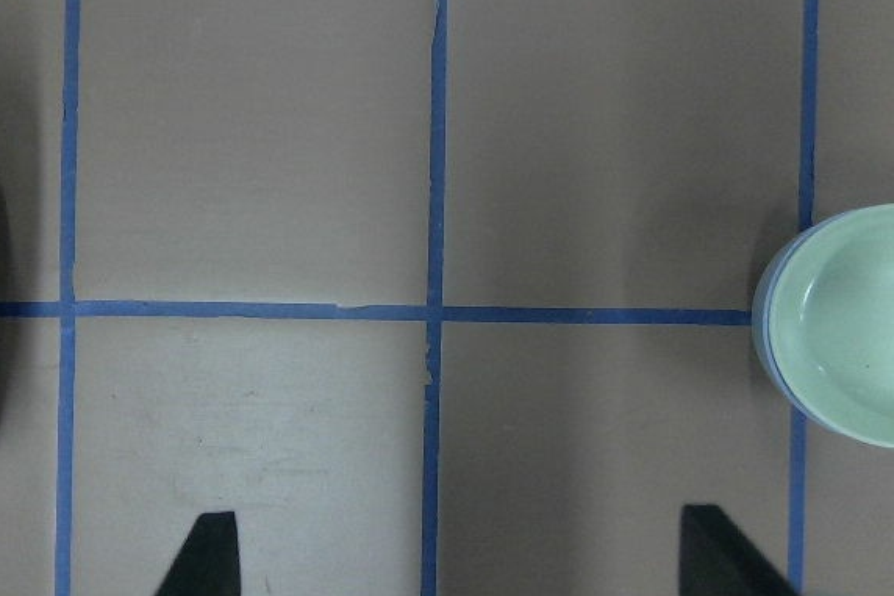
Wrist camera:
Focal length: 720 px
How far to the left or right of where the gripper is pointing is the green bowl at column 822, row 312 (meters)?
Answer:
About 0.257 meters to the right, I think.
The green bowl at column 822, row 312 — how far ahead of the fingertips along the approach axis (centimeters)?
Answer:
About 30.7 centimeters.
